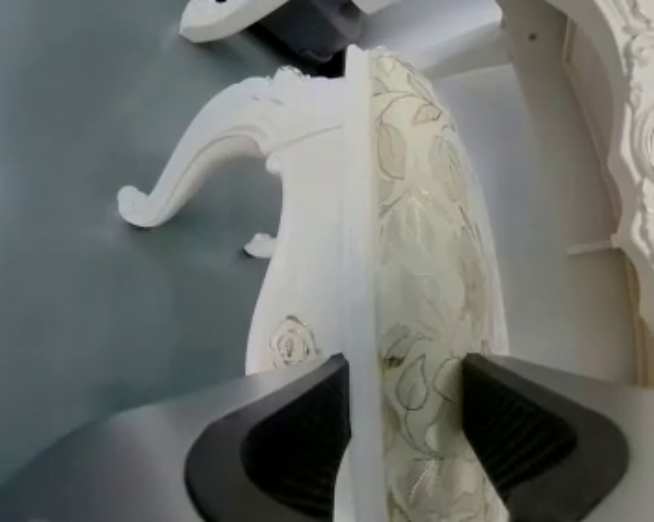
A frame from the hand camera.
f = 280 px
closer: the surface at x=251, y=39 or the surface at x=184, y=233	The surface at x=184, y=233.
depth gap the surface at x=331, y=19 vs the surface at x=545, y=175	0.160 metres.
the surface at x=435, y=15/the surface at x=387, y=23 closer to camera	The surface at x=435, y=15.
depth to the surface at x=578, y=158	0.289 metres.
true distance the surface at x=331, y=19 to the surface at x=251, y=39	0.182 metres.
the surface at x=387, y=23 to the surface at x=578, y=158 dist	0.571 metres.
